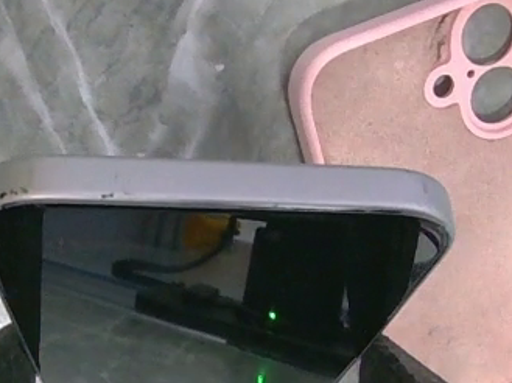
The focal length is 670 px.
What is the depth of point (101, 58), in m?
0.168
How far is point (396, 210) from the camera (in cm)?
8.7
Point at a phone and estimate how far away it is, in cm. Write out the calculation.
Pixel: (206, 281)
Edge pixels: (5, 301), (403, 301)
Size in the image = 403 − 5 = 398 px
True size ≈ 6.6 cm
Depth = focal length × true size / size in the image = 670 × 6.6 / 398 = 11.1 cm
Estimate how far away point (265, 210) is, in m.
0.088
